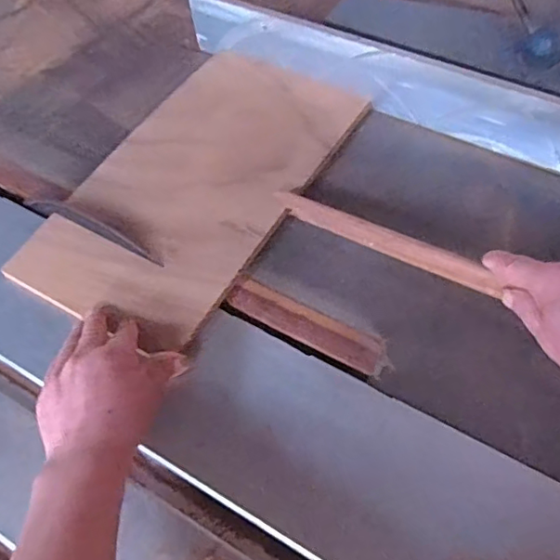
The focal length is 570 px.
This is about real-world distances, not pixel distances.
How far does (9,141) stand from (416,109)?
0.472 metres

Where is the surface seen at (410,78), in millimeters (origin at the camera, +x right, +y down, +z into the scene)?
(142, -219, 620)

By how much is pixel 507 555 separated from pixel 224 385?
0.830 feet

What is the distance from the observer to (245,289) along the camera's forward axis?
21.27 inches

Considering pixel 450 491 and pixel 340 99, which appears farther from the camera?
pixel 340 99

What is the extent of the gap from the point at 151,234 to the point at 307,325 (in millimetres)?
181

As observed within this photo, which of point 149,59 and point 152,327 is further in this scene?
point 149,59

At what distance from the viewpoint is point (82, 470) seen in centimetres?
37.5

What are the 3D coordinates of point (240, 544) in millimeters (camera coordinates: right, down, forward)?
(-30, 198, 423)

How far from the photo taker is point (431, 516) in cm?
41.7

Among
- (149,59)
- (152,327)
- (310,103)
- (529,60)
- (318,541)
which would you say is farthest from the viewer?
(149,59)

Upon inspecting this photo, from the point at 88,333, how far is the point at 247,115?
30.8 centimetres

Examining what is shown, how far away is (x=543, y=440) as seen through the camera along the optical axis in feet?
1.493

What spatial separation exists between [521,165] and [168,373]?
419 millimetres

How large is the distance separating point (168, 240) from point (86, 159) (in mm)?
178

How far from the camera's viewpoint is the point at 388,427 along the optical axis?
0.457 metres

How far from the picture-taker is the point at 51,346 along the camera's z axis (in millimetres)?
528

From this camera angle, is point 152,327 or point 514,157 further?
point 514,157

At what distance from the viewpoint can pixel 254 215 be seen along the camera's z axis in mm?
572

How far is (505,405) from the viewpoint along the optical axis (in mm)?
475

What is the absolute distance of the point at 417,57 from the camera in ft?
1.964

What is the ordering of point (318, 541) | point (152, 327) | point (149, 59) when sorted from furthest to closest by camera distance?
point (149, 59) > point (152, 327) > point (318, 541)

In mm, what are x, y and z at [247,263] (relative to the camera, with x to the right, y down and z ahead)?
(-31, -16, 545)
